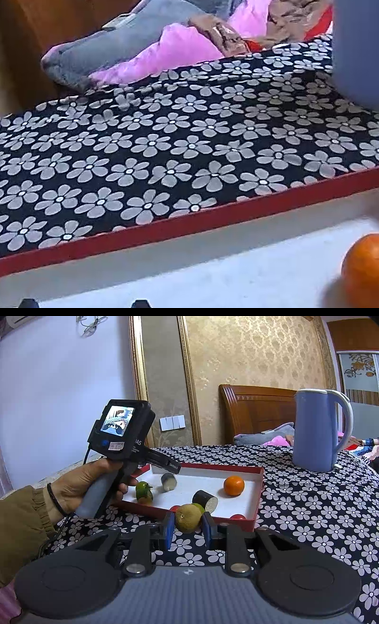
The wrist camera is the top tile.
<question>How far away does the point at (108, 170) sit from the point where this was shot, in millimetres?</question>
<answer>357</answer>
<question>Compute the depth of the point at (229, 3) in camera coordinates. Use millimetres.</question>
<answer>1530</answer>
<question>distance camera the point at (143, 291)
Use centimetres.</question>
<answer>22.5</answer>
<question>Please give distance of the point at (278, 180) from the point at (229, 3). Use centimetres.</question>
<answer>134.5</answer>
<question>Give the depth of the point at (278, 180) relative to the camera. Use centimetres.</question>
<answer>32.0</answer>
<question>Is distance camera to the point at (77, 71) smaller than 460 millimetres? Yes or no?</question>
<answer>no</answer>
